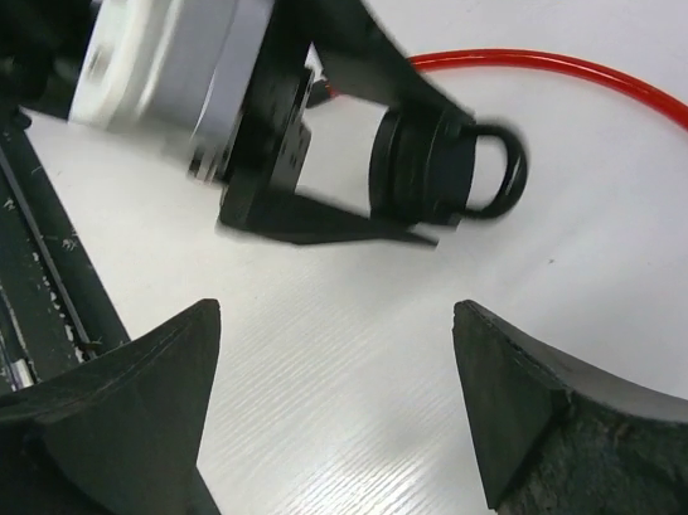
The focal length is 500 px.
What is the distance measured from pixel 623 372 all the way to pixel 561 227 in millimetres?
106

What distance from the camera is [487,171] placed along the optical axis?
38.4cm

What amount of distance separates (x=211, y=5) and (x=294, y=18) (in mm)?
71

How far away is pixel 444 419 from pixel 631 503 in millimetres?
282

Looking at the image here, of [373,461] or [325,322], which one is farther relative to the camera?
[325,322]

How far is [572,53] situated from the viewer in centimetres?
40.1

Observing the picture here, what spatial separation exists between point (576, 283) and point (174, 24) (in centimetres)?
31.4

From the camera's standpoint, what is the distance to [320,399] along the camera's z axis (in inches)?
13.99

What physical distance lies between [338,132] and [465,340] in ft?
1.053

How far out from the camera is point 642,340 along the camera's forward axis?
32.0cm

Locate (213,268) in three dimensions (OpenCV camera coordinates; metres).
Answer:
(-0.109, 0.009, 0.411)

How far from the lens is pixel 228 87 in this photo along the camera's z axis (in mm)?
124

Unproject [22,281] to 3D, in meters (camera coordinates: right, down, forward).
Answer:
(-0.299, 0.022, 0.452)

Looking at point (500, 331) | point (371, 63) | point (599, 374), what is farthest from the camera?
point (371, 63)

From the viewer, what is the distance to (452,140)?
0.687 feet

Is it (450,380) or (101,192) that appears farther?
(101,192)

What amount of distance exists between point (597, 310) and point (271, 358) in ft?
0.765

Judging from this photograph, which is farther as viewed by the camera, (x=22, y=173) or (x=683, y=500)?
(x=22, y=173)

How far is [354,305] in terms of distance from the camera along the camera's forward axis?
372 millimetres

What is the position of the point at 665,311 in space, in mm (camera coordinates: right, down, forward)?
(211, 36, 323)

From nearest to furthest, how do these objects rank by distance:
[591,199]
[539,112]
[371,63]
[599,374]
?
[599,374]
[371,63]
[591,199]
[539,112]

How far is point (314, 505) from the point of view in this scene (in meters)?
0.333

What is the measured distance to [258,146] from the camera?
0.598 feet
